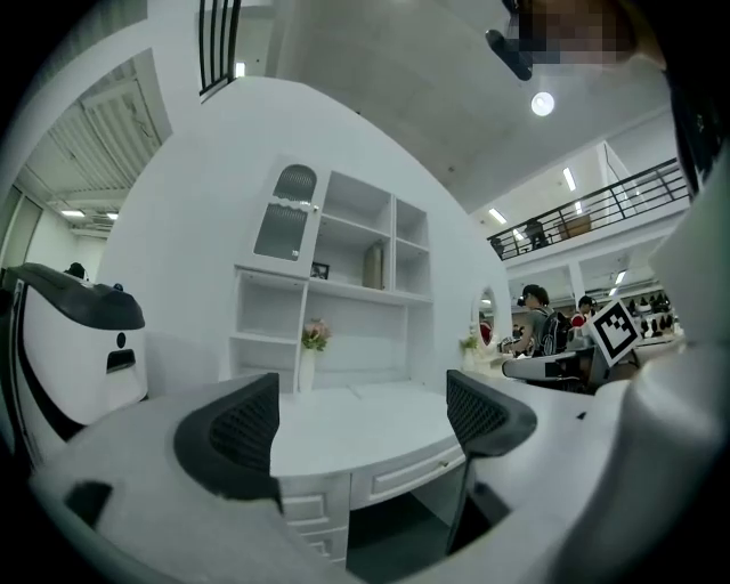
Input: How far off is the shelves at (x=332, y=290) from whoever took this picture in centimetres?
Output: around 82 cm
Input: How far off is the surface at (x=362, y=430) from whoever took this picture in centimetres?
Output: around 45 cm
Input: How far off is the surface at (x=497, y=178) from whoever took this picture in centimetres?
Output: around 364 cm
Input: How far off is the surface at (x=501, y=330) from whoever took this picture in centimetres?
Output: around 172 cm
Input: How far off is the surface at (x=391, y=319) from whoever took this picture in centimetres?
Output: around 110 cm
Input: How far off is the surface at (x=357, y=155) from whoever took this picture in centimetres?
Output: around 126 cm
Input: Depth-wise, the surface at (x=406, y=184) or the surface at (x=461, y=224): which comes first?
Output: the surface at (x=406, y=184)
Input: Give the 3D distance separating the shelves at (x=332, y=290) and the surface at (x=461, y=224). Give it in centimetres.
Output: around 172 cm
